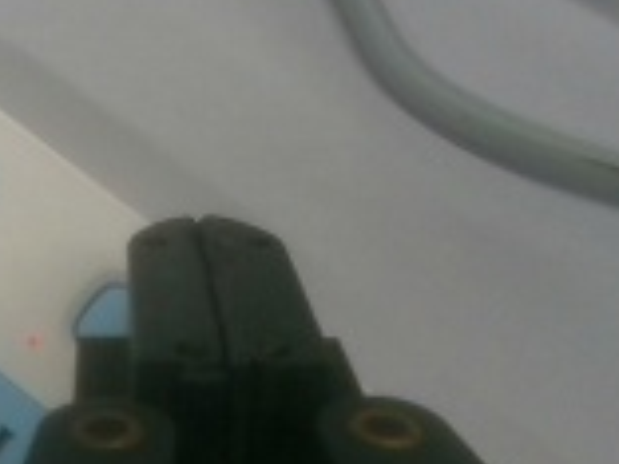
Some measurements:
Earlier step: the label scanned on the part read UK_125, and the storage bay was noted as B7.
Prompt: i need the depth for the surface at [565, 9]
Response: 183 mm

Prompt: Estimate the camera's range to the surface at [553, 422].
Response: 165 mm

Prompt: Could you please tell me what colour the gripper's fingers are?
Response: The gripper's fingers are black or very dark grey.

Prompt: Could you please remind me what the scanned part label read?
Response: UK_125

Prompt: Now determine: the surface at [470, 426] or the surface at [216, 259], which is farther from the camera?
Response: the surface at [470, 426]

Prompt: Which lies at a shorter distance from the camera: the point at [105, 311] or the surface at [601, 97]?
Response: the point at [105, 311]

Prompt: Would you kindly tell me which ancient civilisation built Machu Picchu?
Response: The Inca

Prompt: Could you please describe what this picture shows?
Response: A closed dark gripper is seen over a pale grey surface, with a thick grey cable-like tube at the upper right and part of a white object with blue areas at the left.

